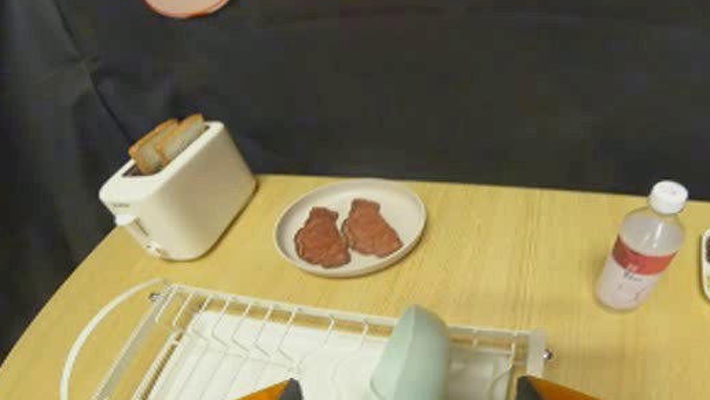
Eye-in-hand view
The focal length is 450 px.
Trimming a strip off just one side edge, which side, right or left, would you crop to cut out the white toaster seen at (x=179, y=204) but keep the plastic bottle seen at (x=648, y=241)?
left

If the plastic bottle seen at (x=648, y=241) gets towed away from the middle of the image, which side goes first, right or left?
right

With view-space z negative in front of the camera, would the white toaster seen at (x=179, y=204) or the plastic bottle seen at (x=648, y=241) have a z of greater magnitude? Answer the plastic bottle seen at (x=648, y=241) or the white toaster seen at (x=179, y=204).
the white toaster

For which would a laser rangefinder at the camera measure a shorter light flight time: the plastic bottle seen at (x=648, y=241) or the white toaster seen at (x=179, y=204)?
the plastic bottle

